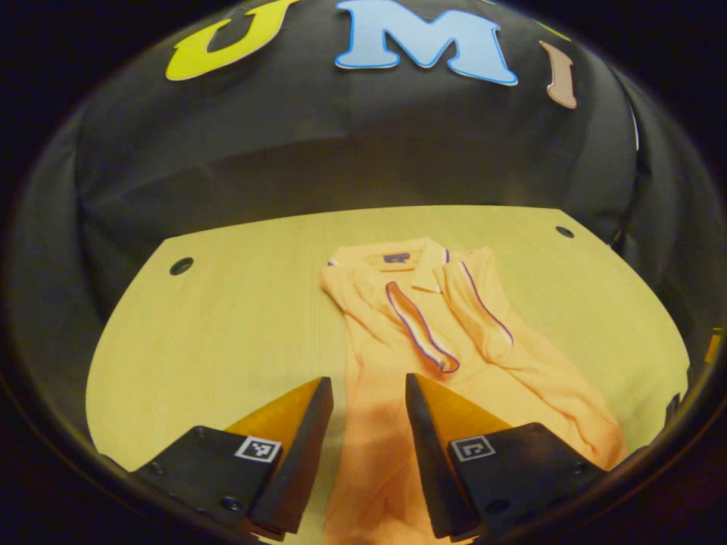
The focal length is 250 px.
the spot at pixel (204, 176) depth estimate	397 millimeters
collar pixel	(415, 261)
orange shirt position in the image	(430, 332)
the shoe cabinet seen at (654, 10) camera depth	not in the image
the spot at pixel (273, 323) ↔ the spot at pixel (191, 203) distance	429 millimeters
